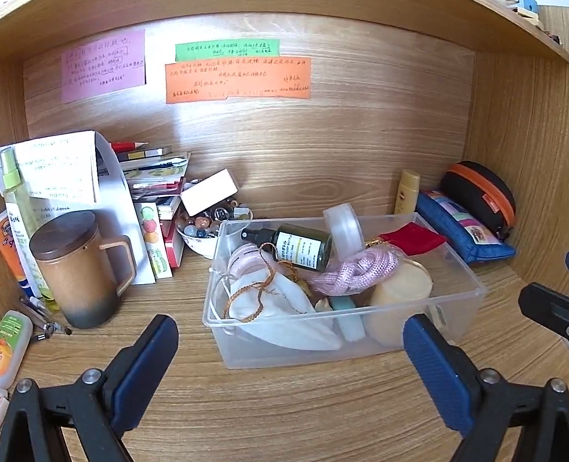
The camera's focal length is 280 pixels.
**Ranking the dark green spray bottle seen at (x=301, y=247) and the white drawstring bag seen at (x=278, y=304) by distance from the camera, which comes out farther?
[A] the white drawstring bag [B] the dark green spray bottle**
[B]

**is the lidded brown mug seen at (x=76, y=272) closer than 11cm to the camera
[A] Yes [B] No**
[B]

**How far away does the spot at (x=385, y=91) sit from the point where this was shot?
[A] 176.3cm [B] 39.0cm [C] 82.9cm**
[B]

